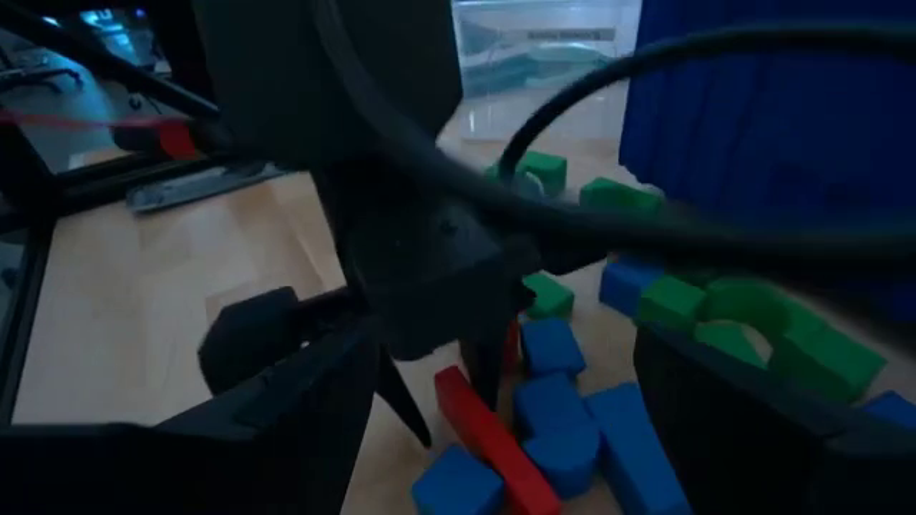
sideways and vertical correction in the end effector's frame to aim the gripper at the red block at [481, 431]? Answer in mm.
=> Shift 1 millimeter left and 102 millimeters down.
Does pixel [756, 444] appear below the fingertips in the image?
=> Yep.
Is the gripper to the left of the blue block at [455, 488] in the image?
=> Nope.
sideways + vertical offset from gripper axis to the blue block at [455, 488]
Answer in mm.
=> It's 13 millimeters left and 111 millimeters down.
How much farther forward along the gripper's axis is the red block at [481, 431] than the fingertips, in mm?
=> Approximately 86 millimeters.
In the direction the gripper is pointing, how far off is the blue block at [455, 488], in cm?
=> That'd be 6.0 centimeters.
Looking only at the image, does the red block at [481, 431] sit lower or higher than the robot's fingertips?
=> In the image, the red block at [481, 431] appears lower than the robot's fingertips.
